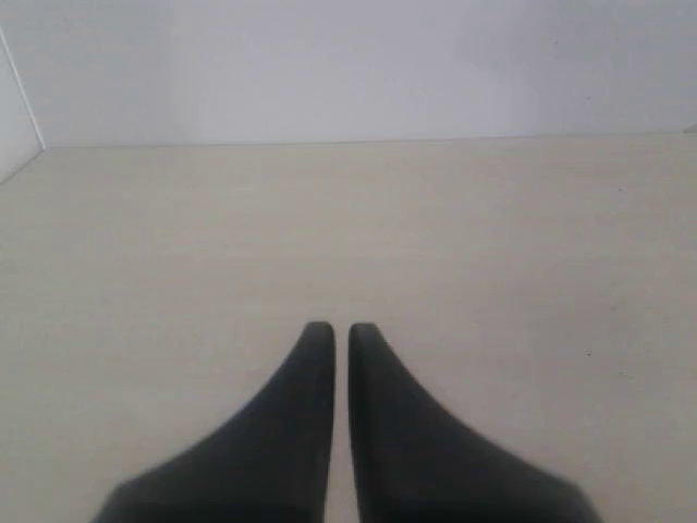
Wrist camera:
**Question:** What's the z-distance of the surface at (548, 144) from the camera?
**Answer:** It's about 617 millimeters away.

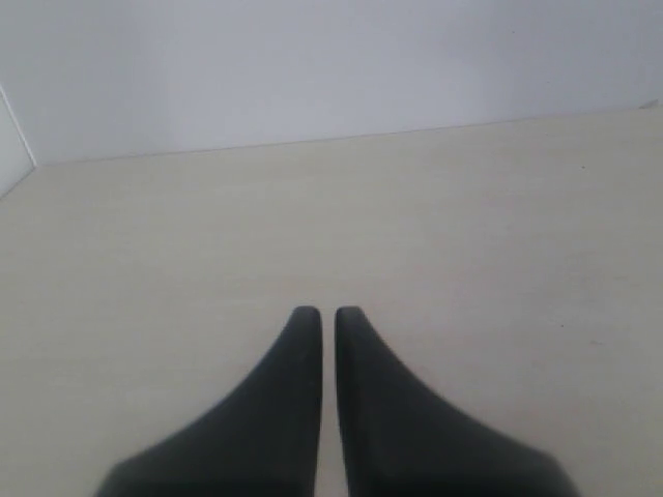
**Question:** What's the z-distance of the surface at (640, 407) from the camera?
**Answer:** It's about 294 millimeters away.

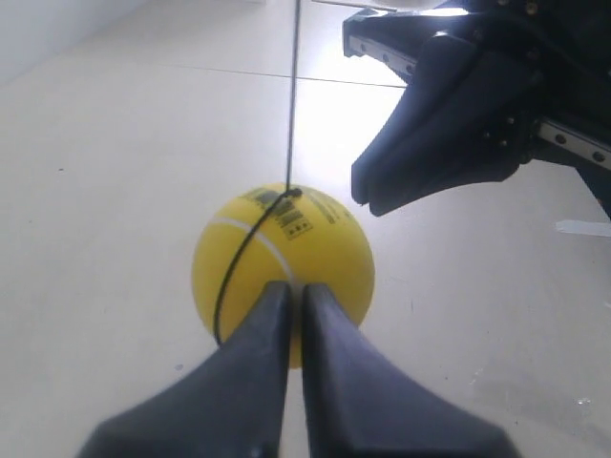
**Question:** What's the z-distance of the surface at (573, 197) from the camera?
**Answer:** It's about 450 millimeters away.

